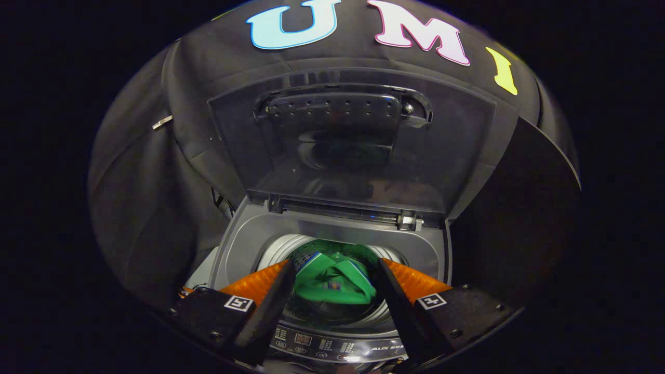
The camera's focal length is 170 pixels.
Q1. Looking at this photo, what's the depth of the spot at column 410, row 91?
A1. The camera is 120 millimeters from the spot at column 410, row 91.

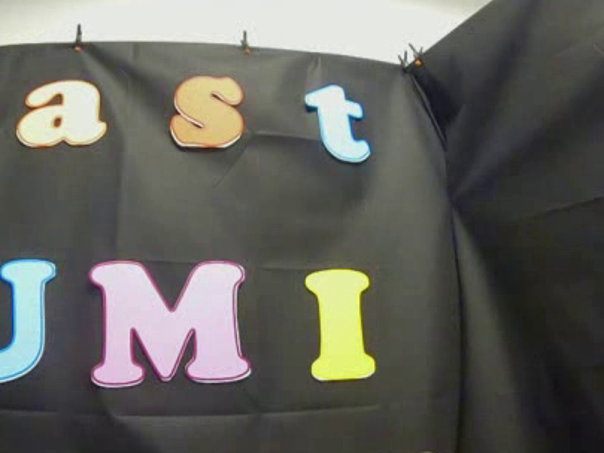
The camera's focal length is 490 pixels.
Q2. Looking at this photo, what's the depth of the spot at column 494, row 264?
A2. The camera is 1171 millimeters from the spot at column 494, row 264.

